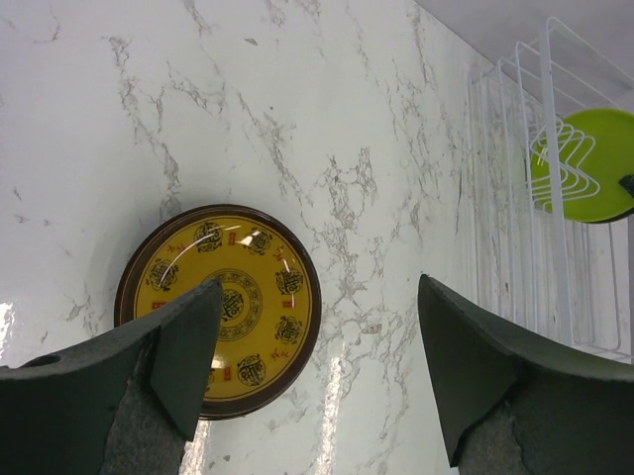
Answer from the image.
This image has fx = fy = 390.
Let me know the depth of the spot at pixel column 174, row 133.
12 inches

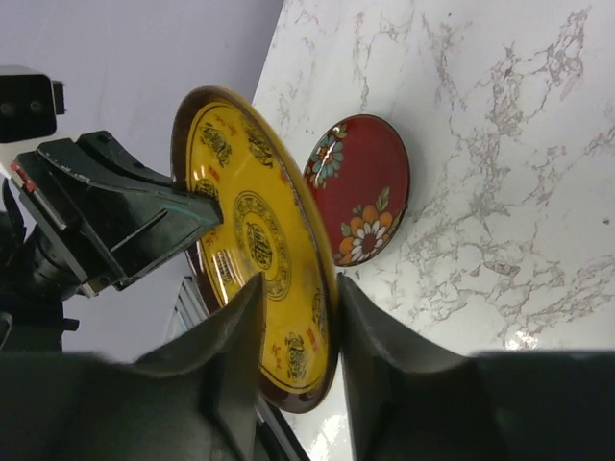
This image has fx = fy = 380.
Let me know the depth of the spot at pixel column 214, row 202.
8 inches

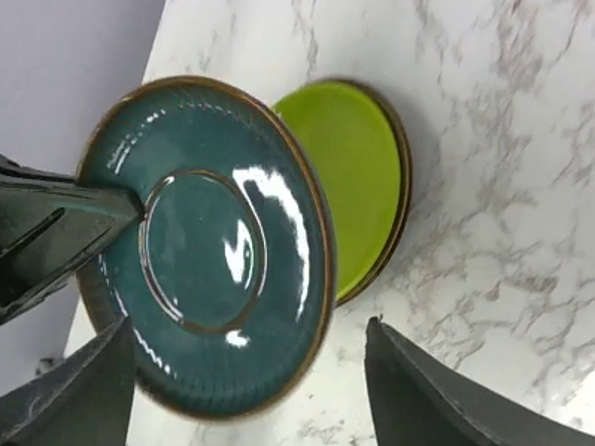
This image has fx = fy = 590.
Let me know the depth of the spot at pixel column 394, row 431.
5 inches

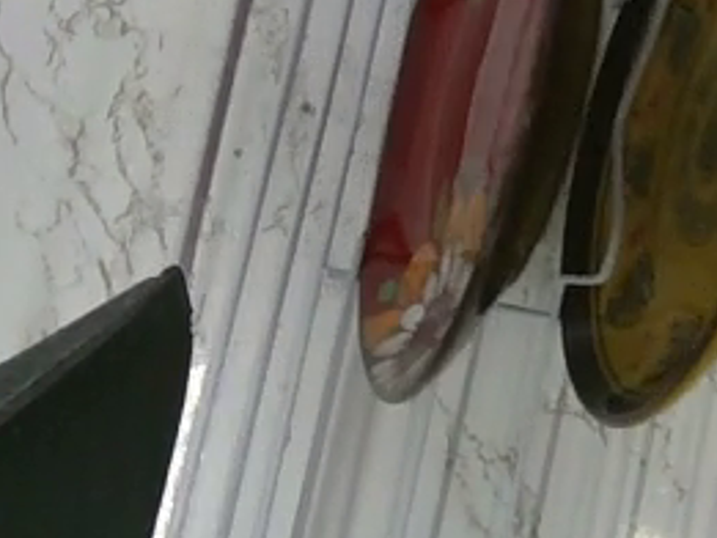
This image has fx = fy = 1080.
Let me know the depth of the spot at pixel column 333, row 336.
14 inches

